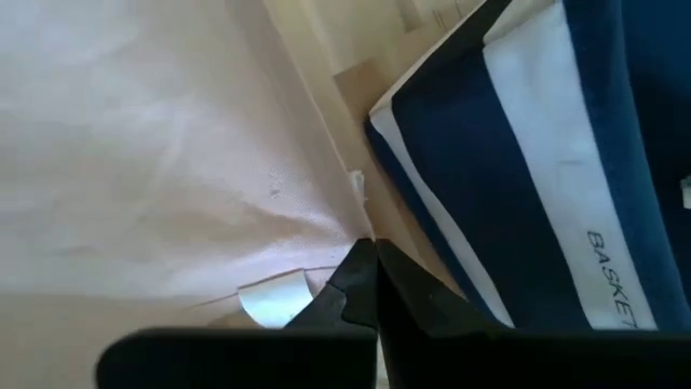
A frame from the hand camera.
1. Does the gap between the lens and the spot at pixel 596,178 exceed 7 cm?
yes
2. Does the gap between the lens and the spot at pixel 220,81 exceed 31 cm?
no
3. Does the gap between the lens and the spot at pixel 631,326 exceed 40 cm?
no
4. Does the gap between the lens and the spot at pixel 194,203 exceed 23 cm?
no
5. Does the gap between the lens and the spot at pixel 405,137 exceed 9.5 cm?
yes
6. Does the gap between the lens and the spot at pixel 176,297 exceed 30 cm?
no
